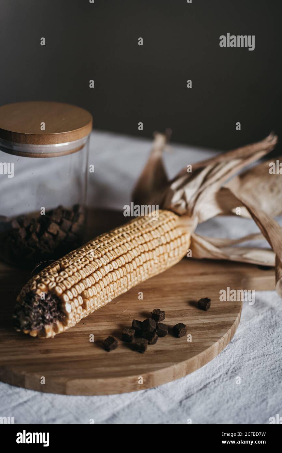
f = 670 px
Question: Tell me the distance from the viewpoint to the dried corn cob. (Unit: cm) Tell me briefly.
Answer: Depth: 49.3 cm.

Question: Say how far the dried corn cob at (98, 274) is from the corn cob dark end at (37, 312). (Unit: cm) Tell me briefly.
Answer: About 5.6 cm apart.

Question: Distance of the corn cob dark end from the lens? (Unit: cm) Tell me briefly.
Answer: That's 46.2 cm.

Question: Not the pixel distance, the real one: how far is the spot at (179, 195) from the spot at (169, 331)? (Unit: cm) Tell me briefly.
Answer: The distance is about 14.1 cm.

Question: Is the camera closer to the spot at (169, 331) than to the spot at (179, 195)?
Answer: yes

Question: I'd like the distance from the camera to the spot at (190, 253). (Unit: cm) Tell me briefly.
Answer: That's 58.8 cm.

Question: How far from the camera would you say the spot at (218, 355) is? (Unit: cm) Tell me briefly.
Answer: It's about 49.4 cm away.

